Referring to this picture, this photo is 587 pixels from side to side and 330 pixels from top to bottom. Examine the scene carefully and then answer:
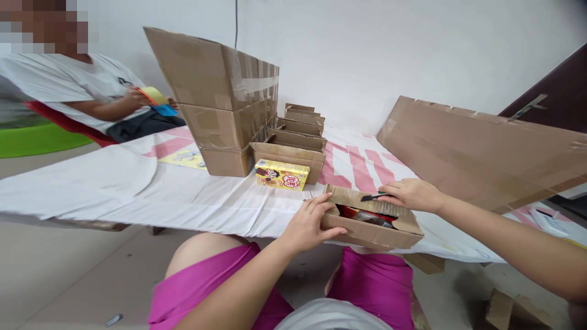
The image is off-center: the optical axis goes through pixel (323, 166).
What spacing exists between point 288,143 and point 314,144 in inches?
3.54

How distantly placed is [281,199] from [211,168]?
0.254 m

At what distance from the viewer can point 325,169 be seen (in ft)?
2.106

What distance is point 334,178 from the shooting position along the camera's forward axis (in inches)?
23.54

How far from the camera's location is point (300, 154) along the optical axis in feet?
1.386

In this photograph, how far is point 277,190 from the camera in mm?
482

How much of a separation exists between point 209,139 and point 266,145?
0.471 feet

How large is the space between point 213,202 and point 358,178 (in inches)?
20.59

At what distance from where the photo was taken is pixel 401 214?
342 mm

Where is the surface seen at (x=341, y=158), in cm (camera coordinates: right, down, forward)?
(9.4, -5.9, 76.1)

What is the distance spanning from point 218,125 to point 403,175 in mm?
805

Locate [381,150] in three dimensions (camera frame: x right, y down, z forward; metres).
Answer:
(0.413, -0.161, 1.029)

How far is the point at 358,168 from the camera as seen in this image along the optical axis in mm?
713

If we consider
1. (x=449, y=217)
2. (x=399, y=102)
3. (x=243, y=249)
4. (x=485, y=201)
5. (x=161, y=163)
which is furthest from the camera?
(x=399, y=102)

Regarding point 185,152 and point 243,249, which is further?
point 185,152

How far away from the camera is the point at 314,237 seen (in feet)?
0.886

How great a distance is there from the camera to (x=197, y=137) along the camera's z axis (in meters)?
0.369

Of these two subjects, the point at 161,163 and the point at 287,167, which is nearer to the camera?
the point at 287,167

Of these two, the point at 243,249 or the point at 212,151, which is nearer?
the point at 243,249

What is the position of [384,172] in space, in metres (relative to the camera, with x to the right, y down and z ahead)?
(0.306, 0.037, 0.728)

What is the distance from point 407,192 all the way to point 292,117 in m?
0.657

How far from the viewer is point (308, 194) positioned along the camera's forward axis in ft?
1.621

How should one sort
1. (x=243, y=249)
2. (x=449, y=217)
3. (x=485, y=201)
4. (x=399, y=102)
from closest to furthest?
1. (x=449, y=217)
2. (x=243, y=249)
3. (x=485, y=201)
4. (x=399, y=102)
